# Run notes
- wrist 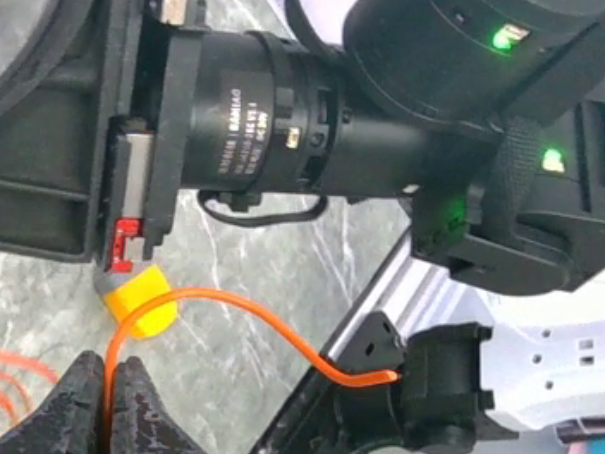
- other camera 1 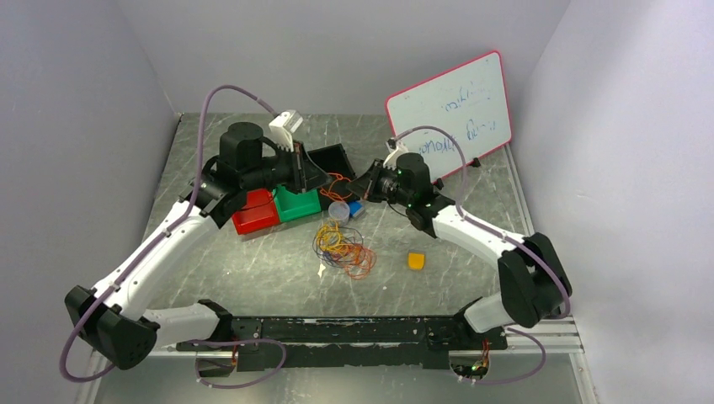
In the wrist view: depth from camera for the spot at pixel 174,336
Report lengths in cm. ~53.4 cm.
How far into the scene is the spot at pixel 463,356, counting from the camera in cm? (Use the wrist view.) ~53.9 cm.
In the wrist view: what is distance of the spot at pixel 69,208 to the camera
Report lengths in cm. ~24.8 cm.
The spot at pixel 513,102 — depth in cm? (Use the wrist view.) ~25.8 cm.
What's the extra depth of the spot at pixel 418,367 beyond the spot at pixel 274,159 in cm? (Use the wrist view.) ~29.8 cm.
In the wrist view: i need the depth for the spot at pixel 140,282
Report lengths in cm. ~49.9 cm.
